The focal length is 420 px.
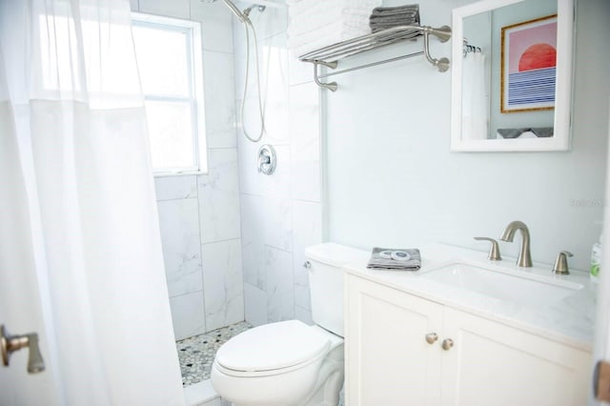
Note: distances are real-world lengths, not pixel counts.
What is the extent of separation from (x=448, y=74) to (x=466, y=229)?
576mm

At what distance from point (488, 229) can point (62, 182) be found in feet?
4.95

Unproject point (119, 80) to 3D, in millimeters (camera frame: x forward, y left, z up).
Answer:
(1558, 683, 451)

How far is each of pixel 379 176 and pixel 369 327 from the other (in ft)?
2.38

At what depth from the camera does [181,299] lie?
281 cm

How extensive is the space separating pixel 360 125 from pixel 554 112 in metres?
0.87

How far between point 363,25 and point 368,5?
8 centimetres

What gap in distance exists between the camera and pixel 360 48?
5.85 feet

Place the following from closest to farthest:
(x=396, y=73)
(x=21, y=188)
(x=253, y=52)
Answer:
(x=21, y=188) < (x=396, y=73) < (x=253, y=52)

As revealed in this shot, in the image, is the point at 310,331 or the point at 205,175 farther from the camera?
the point at 205,175

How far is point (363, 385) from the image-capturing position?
148 centimetres

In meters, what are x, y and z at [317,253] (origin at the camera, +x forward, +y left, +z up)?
(1.94, -0.06, -0.23)

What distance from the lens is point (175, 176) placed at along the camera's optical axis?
2.71m

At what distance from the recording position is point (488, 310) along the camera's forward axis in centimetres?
107

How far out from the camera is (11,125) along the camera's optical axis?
1.17 m

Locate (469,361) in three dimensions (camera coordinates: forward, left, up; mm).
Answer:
(1121, -436, -421)

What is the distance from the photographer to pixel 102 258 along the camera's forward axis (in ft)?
5.12

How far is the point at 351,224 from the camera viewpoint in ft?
6.88

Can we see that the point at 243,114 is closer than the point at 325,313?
No

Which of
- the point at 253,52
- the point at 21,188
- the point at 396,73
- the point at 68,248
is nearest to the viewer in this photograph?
the point at 21,188

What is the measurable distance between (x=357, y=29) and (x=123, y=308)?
1.44m

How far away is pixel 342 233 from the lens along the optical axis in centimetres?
215
